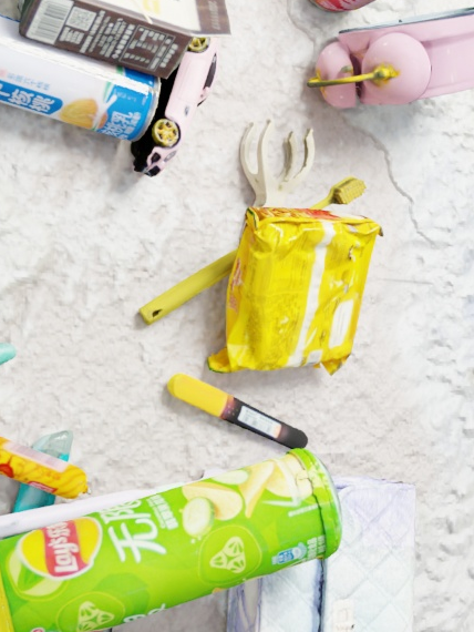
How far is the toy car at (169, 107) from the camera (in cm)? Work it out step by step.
Opposite edges: (211, 39), (138, 172)
Physical size ≈ 10.6 cm
Size in the image = √((211 − 138)² + (172 − 39)²) = 152 px
Focal length ≈ 1020 px
Depth = focal length × physical size / size in the image = 1020 × 10.6 / 152 = 71.1 cm
